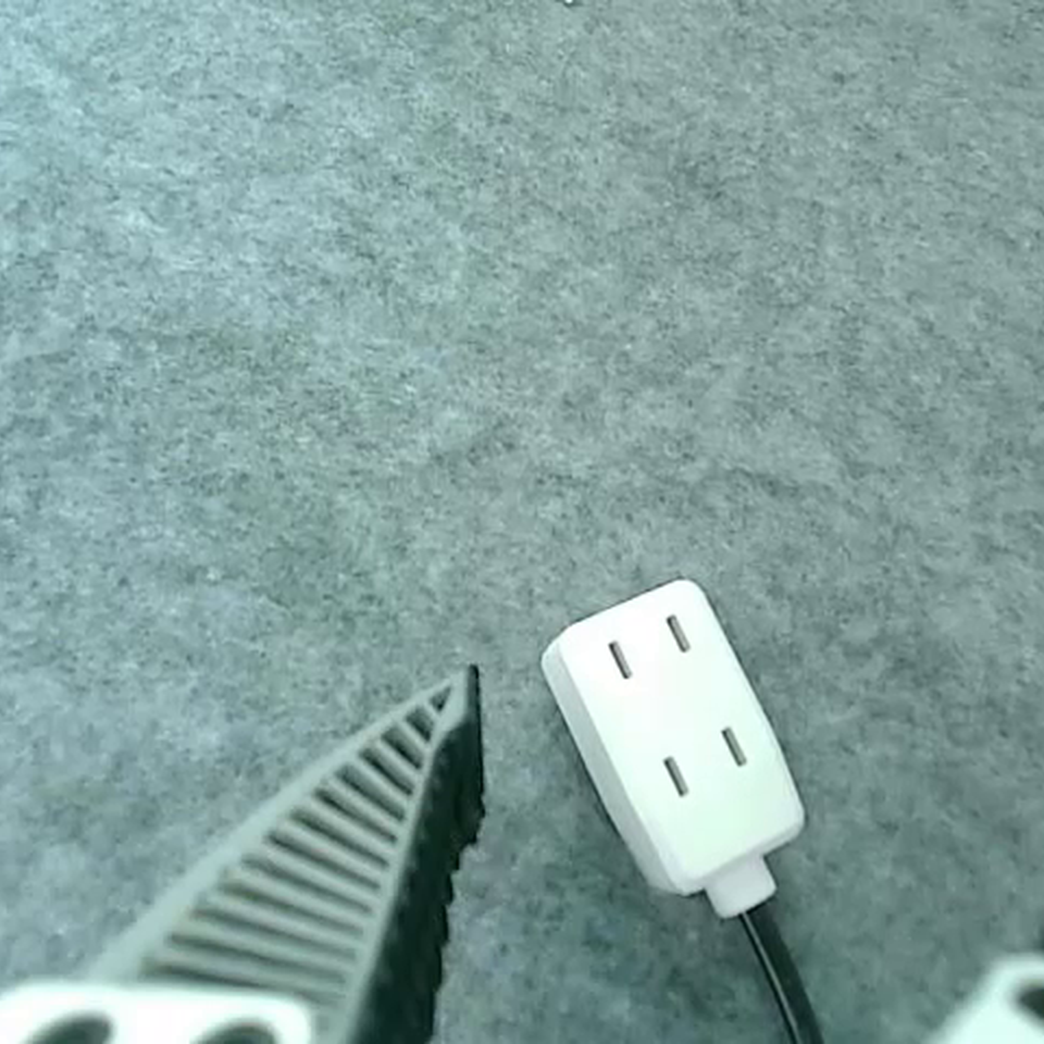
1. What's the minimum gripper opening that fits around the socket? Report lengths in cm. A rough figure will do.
3 centimetres
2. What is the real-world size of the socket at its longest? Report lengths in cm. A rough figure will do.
5 centimetres
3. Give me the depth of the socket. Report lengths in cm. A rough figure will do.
14 centimetres
